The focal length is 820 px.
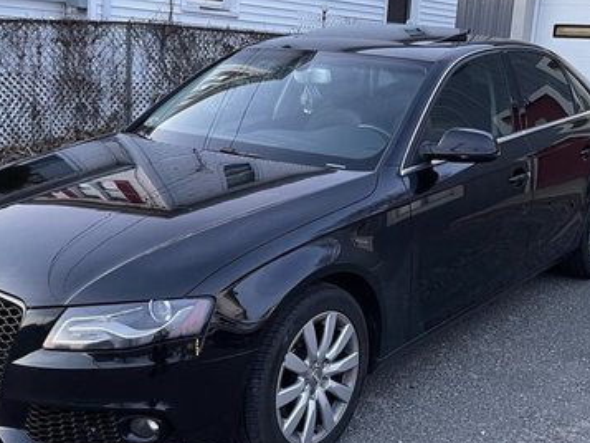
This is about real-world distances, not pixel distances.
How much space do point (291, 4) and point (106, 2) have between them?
11.7 ft

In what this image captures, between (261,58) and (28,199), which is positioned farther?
(261,58)

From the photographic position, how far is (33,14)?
1026 cm

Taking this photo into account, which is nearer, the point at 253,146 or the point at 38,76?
the point at 253,146

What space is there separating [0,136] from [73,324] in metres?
6.45

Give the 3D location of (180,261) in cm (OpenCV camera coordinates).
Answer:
(-37, 13, 267)

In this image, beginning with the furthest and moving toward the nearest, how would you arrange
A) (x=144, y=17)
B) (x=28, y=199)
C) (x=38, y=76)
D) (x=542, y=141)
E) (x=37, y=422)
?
(x=144, y=17) → (x=38, y=76) → (x=542, y=141) → (x=28, y=199) → (x=37, y=422)

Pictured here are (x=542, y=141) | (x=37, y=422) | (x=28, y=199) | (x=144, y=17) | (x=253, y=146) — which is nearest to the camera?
(x=37, y=422)

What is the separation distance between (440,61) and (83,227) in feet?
6.56

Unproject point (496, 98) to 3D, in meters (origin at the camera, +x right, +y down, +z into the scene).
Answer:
(1.06, -0.65, 4.32)

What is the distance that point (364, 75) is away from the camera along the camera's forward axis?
404 centimetres

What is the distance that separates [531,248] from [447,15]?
41.9 ft

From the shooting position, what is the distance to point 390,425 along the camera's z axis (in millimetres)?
3424

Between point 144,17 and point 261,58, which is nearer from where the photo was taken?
point 261,58

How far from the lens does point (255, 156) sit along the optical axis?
12.0ft

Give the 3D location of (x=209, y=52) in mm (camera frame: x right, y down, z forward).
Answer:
(-1049, -2071, 10023)

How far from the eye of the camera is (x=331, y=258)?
3.01m

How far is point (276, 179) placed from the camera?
3.32 meters

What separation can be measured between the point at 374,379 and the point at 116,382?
5.28ft

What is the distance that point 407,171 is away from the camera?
3.51m

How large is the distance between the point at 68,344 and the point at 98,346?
3.6 inches

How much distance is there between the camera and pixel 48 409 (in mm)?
2590

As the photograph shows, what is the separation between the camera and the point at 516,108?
4.43m
